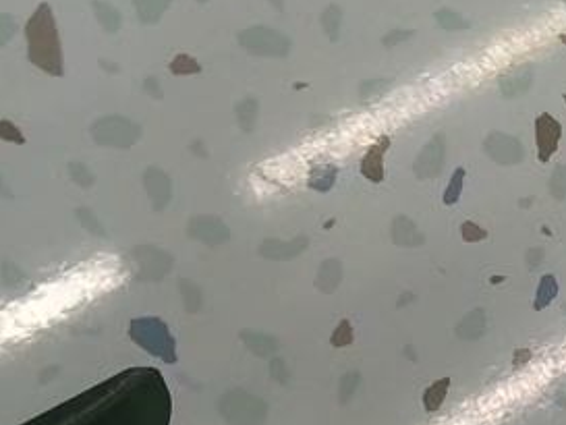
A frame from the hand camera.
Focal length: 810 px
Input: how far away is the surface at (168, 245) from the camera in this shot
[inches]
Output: 12.5
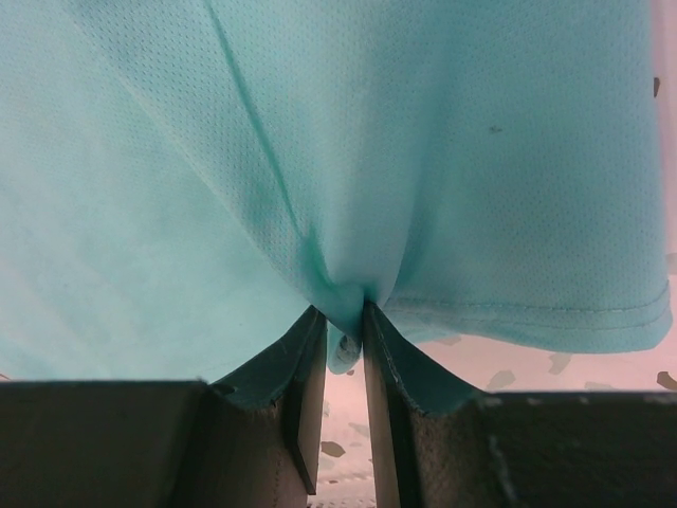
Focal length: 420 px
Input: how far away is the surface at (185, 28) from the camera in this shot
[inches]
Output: 4.1
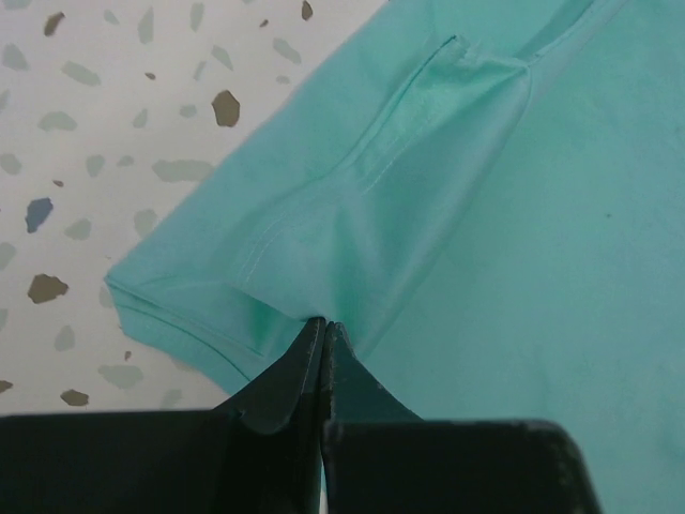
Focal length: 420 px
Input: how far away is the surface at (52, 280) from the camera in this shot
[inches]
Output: 8.4
